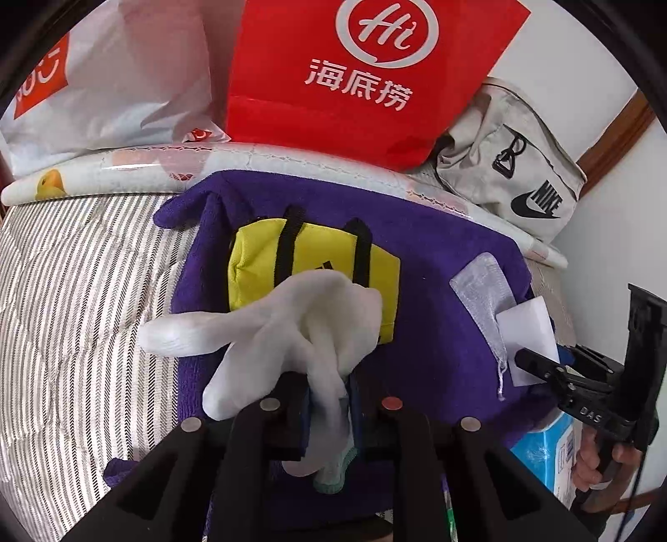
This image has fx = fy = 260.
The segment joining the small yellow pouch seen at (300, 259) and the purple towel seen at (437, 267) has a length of 13.8 centimetres.
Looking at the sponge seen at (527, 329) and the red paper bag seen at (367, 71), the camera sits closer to the red paper bag.
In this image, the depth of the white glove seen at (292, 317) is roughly 9.9 centimetres.
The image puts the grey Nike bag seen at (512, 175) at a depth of 23.8 centimetres.
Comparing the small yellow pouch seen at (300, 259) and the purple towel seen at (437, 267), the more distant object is the purple towel.
